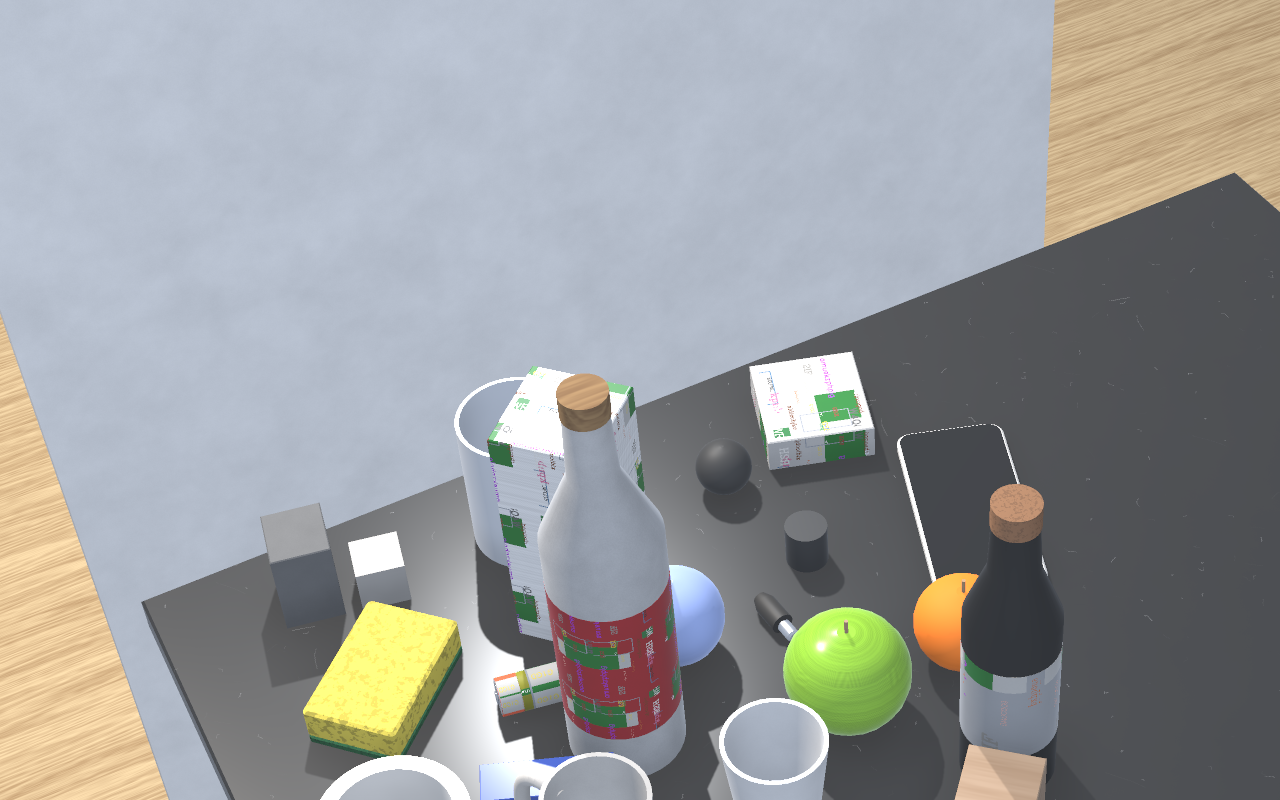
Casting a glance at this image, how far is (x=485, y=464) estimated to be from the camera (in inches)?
63.23

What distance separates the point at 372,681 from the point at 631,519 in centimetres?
26.3

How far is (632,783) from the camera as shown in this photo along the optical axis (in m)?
1.41

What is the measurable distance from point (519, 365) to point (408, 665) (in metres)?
0.56

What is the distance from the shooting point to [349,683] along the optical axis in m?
1.56

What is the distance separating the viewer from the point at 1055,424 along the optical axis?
173.0 centimetres

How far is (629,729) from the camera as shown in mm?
1496

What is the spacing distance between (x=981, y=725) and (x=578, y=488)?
0.29 meters

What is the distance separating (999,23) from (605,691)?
2.861 feet

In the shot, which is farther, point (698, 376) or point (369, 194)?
point (698, 376)

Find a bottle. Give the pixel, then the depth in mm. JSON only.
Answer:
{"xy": [609, 594], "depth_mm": 1411}

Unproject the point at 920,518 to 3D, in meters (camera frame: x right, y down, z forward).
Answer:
(0.193, 0.082, 1.662)

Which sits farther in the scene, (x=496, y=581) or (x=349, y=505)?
(x=349, y=505)

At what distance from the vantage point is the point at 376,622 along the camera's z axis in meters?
1.60

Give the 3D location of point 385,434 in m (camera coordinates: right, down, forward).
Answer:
(-0.218, 0.030, 2.069)

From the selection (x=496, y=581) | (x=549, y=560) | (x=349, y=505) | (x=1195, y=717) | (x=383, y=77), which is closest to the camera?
(x=549, y=560)

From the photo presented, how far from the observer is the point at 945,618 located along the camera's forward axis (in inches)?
60.45

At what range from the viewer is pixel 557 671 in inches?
61.61

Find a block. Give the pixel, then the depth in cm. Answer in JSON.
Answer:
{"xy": [302, 565], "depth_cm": 161.0}
